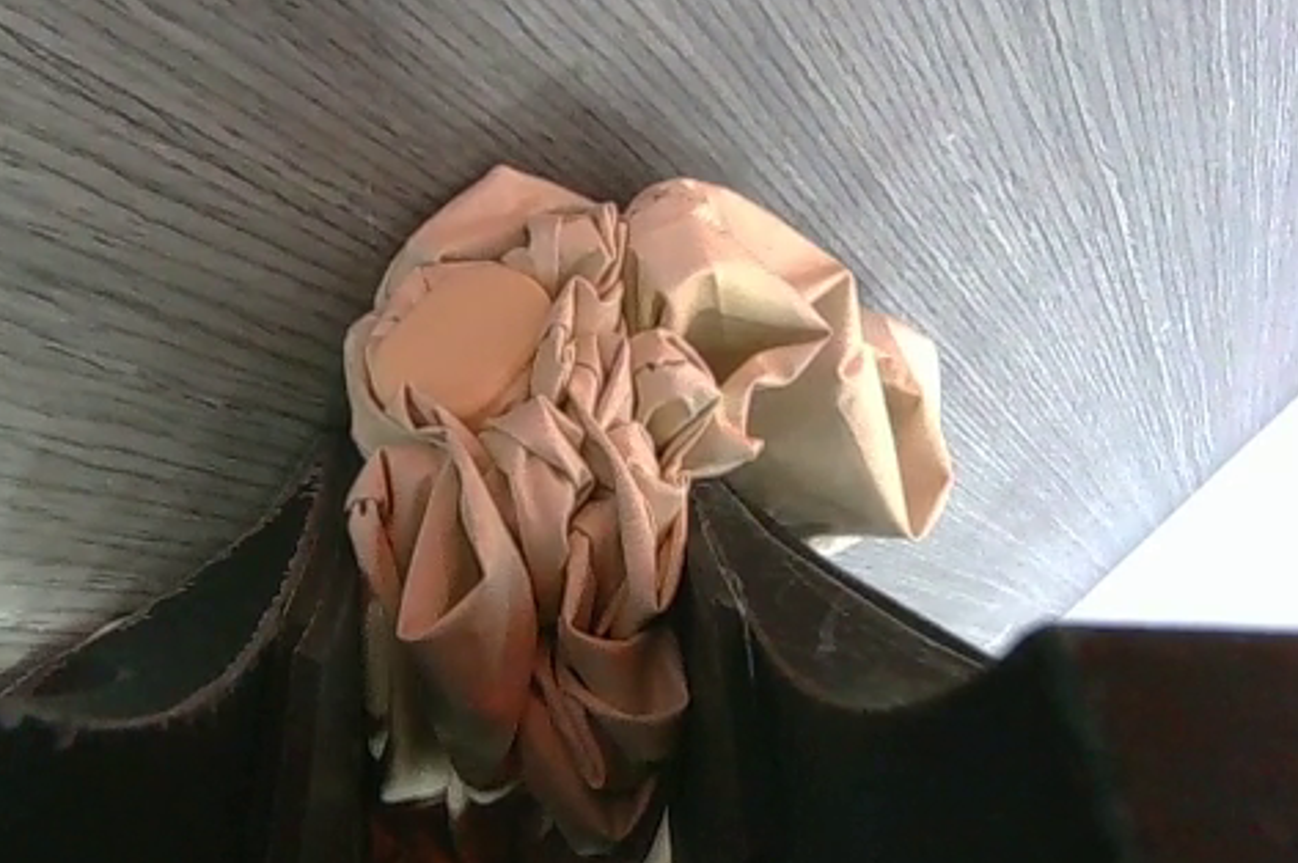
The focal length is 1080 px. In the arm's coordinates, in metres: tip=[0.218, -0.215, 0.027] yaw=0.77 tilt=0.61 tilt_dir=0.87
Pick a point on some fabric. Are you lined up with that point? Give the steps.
Fabric: pixel (559, 361)
Where the gripper would land if lowered straight down: (459, 397)
Gap right in the image ~ -0.003 m
Gap up in the image ~ 0.036 m
Image right, in the arm's axes = (cos(yaw), sin(yaw)) = (cos(0.77), sin(0.77)) = (0.718, 0.696)
Image up, in the arm's axes = (-sin(yaw), cos(yaw)) = (-0.696, 0.718)
Move = gap right * image right + gap up * image up = -0.003 * (0.718, 0.696) + 0.036 * (-0.696, 0.718) = (-0.027, 0.024) m
New position = tip + move = (0.218, -0.215) + (-0.027, 0.024) = (0.191, -0.191) m
Length of the move = sqrt((-0.027)**2 + 0.024**2) = 0.036 m
Lined up (within 0.02 m)? 0.036 >= 0.02, so no
